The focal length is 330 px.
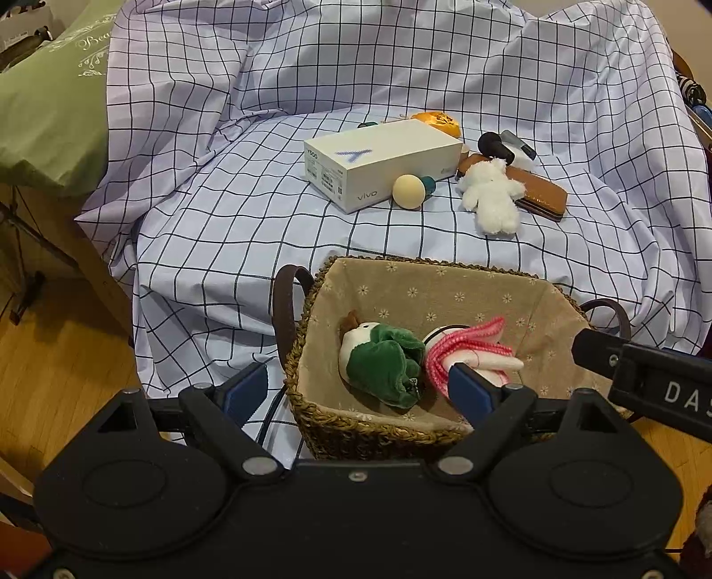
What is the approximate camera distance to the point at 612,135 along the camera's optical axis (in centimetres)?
38.6

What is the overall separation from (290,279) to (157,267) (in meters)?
0.199

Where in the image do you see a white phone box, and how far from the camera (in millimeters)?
[382, 162], 329 millimeters

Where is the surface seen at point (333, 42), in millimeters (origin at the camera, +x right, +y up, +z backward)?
(-44, 416, -445)

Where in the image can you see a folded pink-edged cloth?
(467, 351)

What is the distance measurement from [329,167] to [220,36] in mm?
417

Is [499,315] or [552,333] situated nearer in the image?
[552,333]

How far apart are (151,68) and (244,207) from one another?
0.285 meters

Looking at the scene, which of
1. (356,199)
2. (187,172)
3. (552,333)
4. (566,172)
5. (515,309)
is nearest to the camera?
(552,333)

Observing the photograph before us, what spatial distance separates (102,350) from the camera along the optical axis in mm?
840

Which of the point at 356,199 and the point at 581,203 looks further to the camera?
the point at 581,203

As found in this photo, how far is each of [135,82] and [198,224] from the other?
24.1 centimetres

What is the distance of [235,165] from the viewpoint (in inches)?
16.16

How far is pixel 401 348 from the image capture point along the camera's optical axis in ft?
0.768

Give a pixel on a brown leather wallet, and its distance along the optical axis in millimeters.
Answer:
(534, 196), 364 millimeters

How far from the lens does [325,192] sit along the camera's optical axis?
1.193 ft

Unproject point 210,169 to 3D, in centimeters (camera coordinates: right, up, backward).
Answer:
(-20.7, 16.8, -40.6)

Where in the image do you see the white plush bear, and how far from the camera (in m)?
(489, 196), 0.329 m

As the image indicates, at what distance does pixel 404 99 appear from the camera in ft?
1.777

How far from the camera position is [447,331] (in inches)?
11.52

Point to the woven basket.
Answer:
(378,427)

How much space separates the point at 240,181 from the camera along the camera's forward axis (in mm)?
390

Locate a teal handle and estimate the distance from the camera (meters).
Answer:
(429, 185), 0.365 meters
